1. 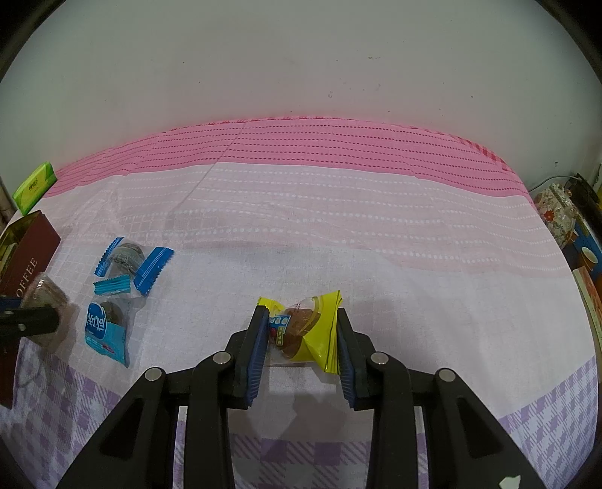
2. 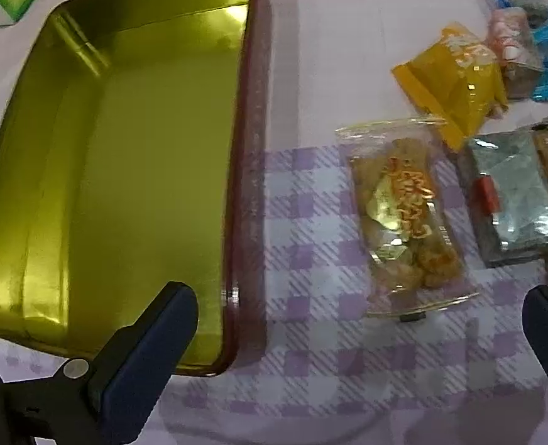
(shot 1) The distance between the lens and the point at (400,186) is 216 mm.
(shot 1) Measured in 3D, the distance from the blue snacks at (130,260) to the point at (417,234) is 221 mm.
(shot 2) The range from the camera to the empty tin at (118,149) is 236 mm.
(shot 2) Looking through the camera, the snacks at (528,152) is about 152 mm away.
